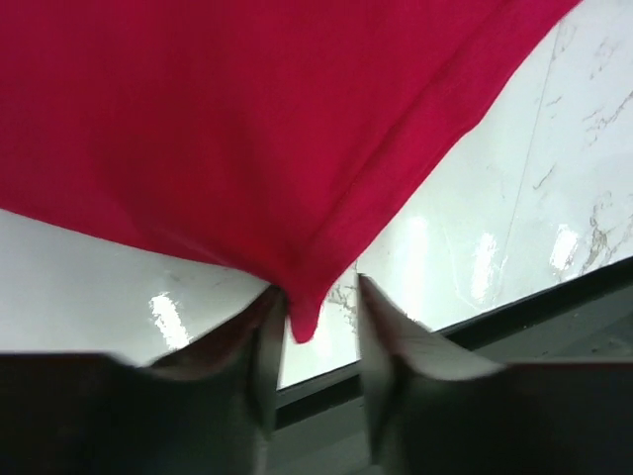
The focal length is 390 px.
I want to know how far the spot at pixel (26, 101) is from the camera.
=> 9.0 centimeters
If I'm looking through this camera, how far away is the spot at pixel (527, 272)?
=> 21.0 centimeters
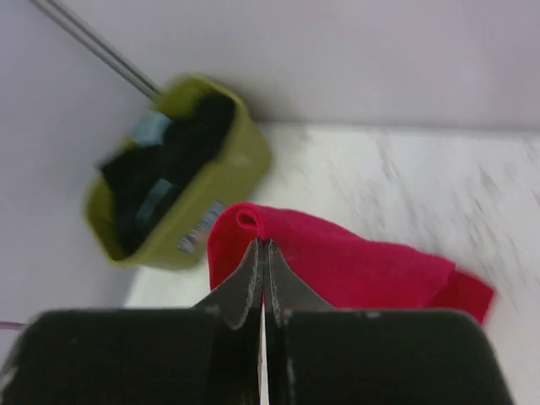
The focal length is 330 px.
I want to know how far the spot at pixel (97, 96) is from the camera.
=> 67.9 centimeters
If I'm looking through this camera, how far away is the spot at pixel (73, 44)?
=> 62.9 centimeters
